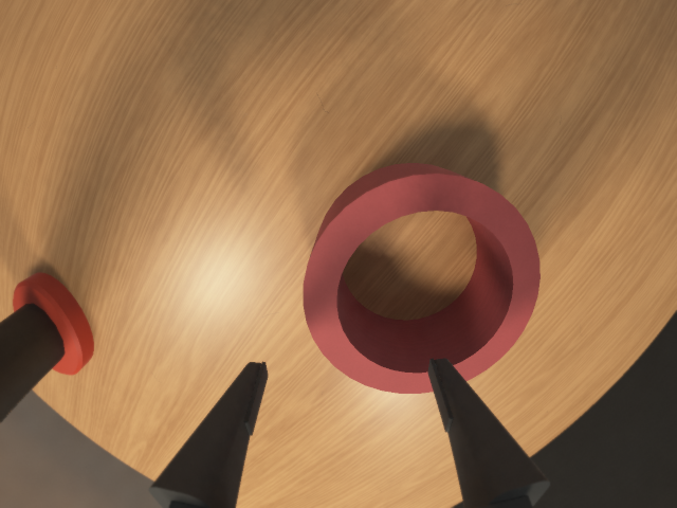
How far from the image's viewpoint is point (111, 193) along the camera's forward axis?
0.17 m

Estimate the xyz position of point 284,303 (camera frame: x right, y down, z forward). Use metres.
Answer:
(-0.032, 0.028, 0.189)

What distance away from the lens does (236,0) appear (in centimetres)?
13.2

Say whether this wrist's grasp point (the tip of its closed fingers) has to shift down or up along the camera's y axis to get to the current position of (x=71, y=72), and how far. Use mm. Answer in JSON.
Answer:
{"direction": "up", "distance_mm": 162}

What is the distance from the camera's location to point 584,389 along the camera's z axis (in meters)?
0.21

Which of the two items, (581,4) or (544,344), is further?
(544,344)

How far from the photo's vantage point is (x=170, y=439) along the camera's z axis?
0.25 m

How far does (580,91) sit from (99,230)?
1.002 feet

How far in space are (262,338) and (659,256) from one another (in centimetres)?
29.5

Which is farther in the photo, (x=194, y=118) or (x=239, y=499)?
(x=239, y=499)

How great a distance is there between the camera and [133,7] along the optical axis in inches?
5.12

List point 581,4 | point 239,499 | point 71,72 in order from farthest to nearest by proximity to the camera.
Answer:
1. point 239,499
2. point 71,72
3. point 581,4

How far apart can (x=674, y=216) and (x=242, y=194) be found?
301 mm

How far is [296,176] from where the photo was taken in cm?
16.4

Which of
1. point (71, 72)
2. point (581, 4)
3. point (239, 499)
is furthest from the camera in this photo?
point (239, 499)

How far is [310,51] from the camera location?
0.465ft

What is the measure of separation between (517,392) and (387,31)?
25.0 centimetres

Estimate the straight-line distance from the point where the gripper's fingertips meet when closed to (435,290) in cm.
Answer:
8.1

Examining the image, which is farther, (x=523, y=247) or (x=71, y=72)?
(x=71, y=72)

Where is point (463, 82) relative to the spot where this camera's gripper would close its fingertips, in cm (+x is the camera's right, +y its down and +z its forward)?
(5.9, -13.1, 1.8)

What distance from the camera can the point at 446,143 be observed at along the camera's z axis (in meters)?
0.15

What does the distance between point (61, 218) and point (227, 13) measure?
0.574 ft

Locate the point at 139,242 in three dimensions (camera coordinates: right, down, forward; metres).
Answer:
(-0.123, -0.007, 0.180)

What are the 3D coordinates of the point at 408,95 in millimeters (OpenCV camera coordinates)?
(34, -77, 148)

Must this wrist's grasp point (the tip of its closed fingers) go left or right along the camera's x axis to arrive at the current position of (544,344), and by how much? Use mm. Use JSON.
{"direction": "right", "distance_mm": 139}

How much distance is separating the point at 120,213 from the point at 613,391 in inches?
27.10

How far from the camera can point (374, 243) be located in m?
0.17
